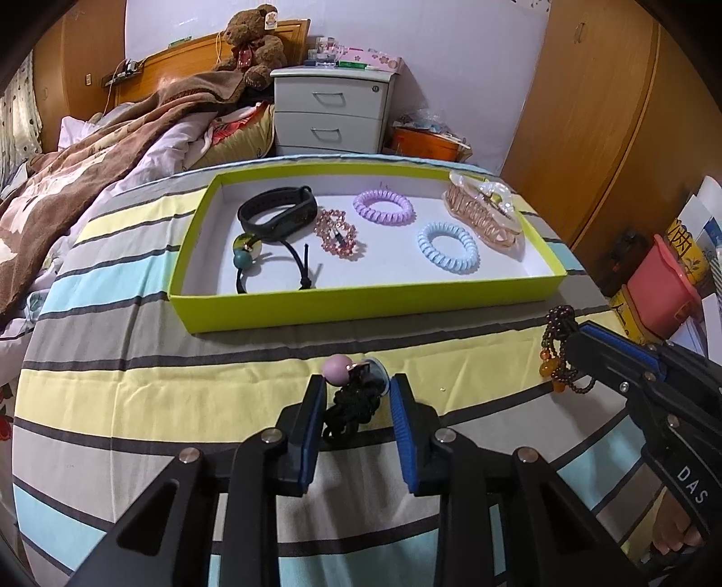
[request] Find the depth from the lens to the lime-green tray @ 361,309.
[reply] Roughly 15.8 centimeters.
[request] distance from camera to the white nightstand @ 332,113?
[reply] The white nightstand @ 332,113 sits about 76.6 centimeters away.
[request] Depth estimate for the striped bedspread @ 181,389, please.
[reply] Roughly 12.7 centimeters from the viewpoint.
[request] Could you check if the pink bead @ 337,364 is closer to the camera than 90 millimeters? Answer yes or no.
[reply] no
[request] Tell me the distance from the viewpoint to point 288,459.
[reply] Maybe 7.2 centimeters.
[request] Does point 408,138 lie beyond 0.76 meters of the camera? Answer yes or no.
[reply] yes
